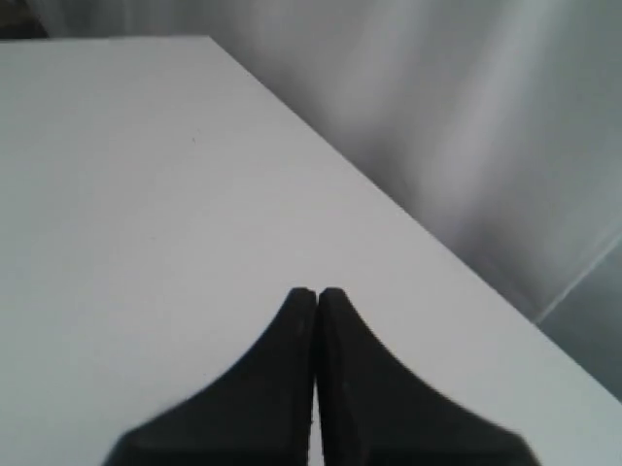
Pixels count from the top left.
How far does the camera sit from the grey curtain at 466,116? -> I'd say 62.6 cm.
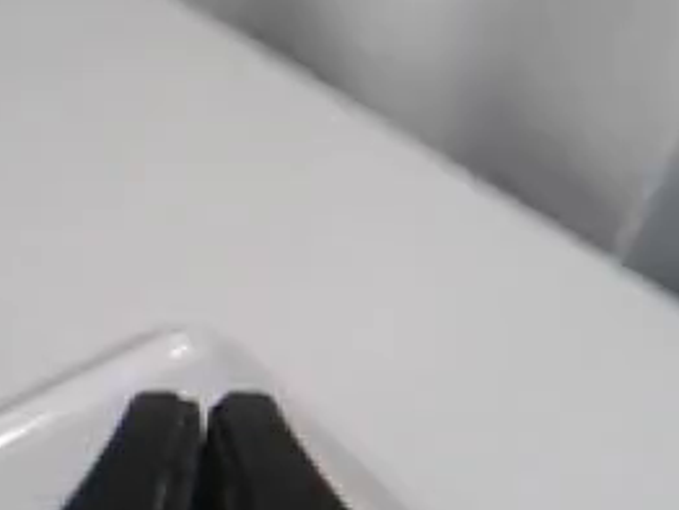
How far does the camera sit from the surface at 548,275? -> I'd say 79.0 cm.
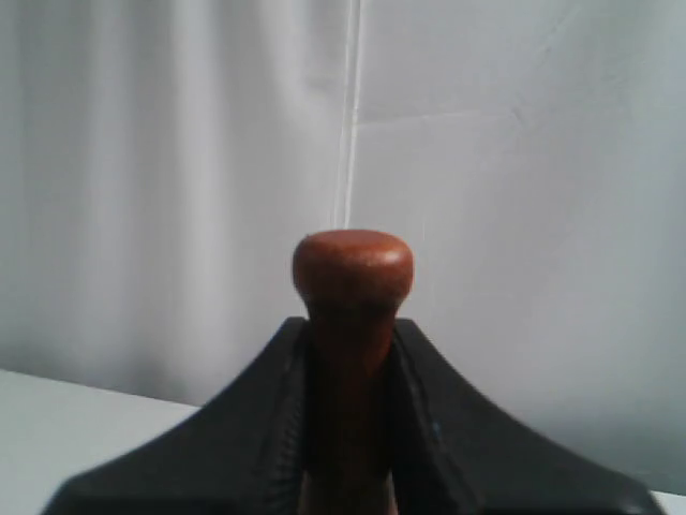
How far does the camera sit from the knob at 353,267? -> I'd say 9.8 cm.
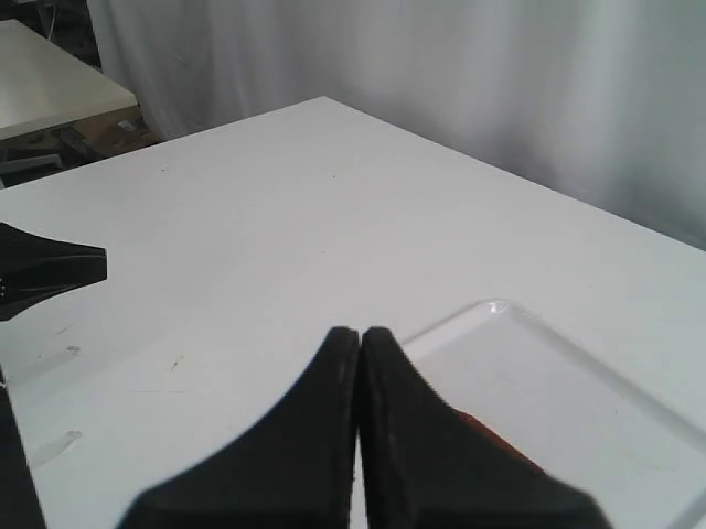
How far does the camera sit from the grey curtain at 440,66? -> I'd say 90.5 cm.
